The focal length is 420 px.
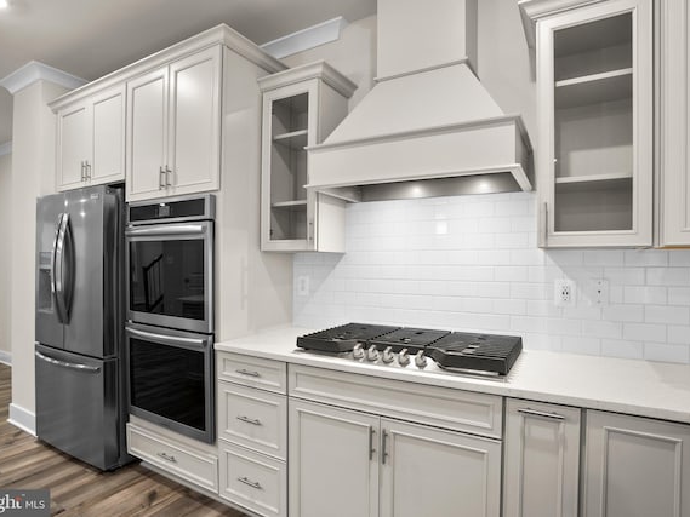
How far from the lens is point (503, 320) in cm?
216

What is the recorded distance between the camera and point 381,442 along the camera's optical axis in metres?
1.78

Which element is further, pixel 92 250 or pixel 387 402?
pixel 92 250

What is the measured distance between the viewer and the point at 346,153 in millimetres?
2061

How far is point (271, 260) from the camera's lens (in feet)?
8.89

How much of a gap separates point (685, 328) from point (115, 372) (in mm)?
3154

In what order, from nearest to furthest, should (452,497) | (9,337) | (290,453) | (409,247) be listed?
(452,497)
(290,453)
(409,247)
(9,337)

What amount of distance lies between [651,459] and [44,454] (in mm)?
3666

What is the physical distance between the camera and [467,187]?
2201 mm

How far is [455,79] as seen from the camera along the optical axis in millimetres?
1882

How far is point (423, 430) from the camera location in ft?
5.52

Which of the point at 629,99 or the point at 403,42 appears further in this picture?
the point at 403,42

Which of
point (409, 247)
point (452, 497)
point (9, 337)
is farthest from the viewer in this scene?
point (9, 337)

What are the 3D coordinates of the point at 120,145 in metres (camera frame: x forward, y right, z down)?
(2.87, -1.51, -0.76)

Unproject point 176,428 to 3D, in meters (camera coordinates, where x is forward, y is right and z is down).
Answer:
(2.50, -0.99, 1.00)

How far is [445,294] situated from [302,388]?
0.93 meters

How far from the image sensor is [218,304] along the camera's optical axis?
7.75ft

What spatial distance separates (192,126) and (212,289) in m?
0.97

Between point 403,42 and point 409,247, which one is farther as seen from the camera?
point 409,247

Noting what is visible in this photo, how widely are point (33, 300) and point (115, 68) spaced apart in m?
1.97

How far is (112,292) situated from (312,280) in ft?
4.27

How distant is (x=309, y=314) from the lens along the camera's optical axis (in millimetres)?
2828

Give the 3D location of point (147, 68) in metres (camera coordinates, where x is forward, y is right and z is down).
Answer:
(2.70, -1.25, -1.21)
